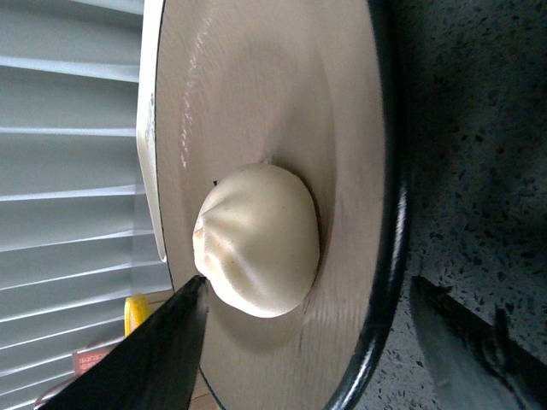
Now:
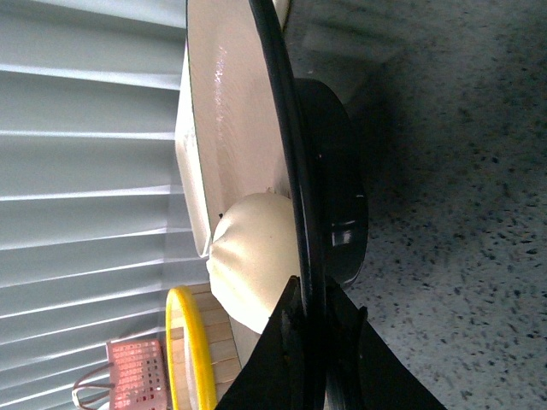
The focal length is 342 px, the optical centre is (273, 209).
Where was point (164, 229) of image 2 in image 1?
[131, 231]
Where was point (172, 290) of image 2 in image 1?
[128, 300]
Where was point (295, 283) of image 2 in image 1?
on the gripper
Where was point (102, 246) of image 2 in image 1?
[63, 251]
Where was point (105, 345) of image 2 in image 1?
[72, 356]
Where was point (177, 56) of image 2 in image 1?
[136, 46]
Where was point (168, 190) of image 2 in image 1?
[133, 191]
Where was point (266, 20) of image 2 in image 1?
moved
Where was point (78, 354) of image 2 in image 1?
[41, 367]
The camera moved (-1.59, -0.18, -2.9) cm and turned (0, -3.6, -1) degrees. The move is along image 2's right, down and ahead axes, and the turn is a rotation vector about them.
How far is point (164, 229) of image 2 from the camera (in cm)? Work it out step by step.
In image 1: (131, 231)
Lens distortion: small
Corrected for the turn = (131, 231) rotated by (0, 3.6, 1) degrees = (155, 228)
Shift in x = 155 - 164 = -9 px, too small to triangulate
Depth ≈ 90.4 cm
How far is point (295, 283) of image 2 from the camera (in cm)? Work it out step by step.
In image 1: it moves with the camera, so can't triangulate
Depth ≈ 9.2 cm
